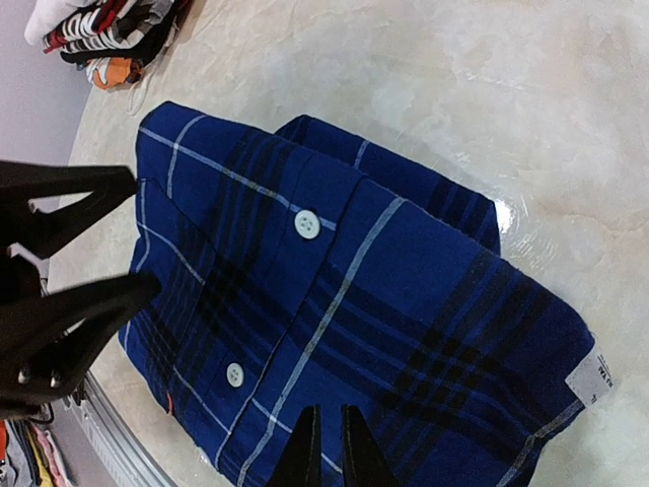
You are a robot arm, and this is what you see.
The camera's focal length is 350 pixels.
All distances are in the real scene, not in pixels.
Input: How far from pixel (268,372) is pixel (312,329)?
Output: The real-world distance between pixel (312,329) and pixel (268,372) is approximately 1.3 inches.
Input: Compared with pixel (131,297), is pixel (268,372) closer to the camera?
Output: No
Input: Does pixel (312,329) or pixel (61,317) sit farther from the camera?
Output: Ranking pixel (312,329) and pixel (61,317) by depth, the farther comes out as pixel (312,329).
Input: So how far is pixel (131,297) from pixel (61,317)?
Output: A straight line from pixel (131,297) to pixel (61,317) would be 1.1 inches long.
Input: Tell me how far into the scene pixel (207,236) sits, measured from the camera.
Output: The photo places pixel (207,236) at a depth of 7.1 inches.
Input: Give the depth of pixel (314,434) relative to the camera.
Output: The photo places pixel (314,434) at a depth of 3.0 inches.
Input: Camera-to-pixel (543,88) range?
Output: The camera is separated from pixel (543,88) by 5.6 inches.
